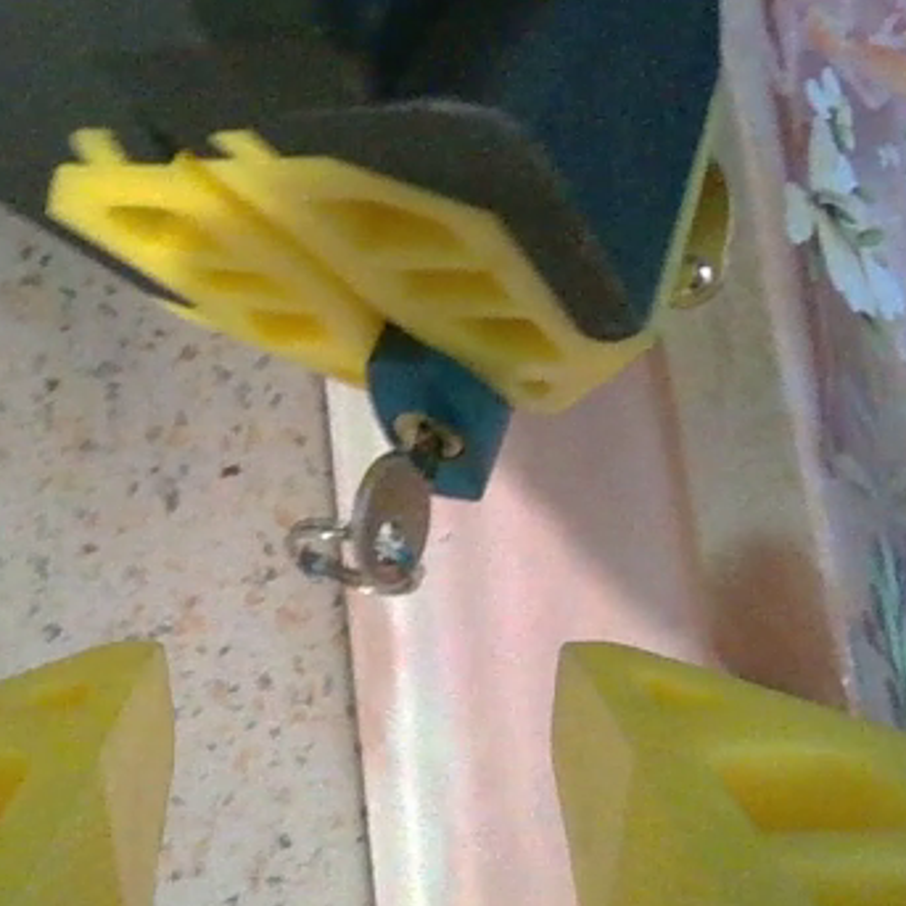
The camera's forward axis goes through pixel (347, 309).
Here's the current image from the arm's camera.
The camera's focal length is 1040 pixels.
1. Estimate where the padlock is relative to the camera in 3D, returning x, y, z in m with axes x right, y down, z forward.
(0.010, 0.011, 0.108)
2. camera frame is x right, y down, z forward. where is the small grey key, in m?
(0.005, 0.022, 0.108)
